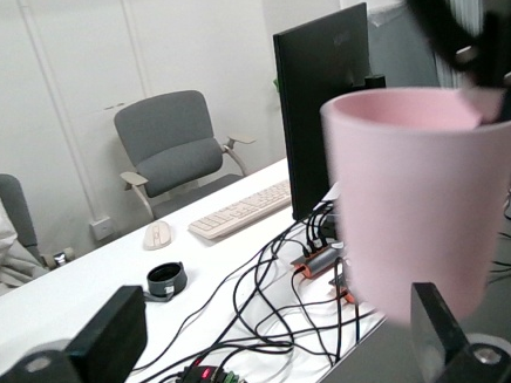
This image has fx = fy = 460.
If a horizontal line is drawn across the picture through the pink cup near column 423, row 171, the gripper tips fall below it.
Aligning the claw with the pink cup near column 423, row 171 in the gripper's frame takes 60 mm to the right and 46 mm up.
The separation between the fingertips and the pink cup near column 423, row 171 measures 84 mm.
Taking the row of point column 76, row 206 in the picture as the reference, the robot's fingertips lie below it.
